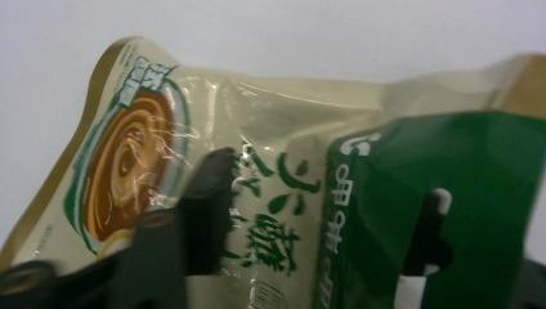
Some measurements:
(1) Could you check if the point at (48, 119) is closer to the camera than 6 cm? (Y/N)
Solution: N
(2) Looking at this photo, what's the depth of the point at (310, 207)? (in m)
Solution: around 0.094 m
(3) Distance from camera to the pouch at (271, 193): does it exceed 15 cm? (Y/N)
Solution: N
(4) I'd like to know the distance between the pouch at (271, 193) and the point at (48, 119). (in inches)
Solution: around 4.9 in
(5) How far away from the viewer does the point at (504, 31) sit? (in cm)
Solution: around 13.5 cm
